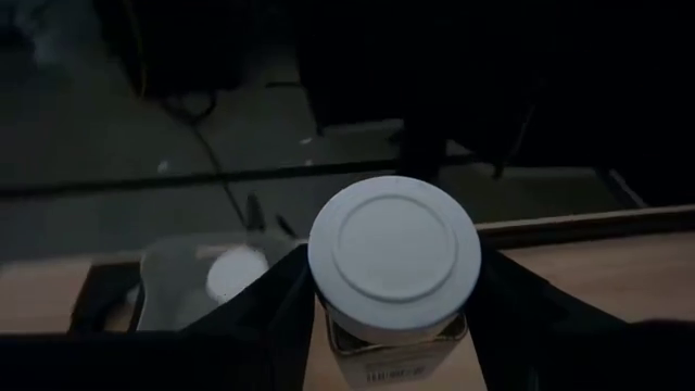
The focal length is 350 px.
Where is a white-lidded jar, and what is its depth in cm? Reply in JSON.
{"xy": [394, 243], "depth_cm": 9.0}
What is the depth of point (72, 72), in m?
2.434
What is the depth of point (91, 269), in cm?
36.5
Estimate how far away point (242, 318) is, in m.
0.061
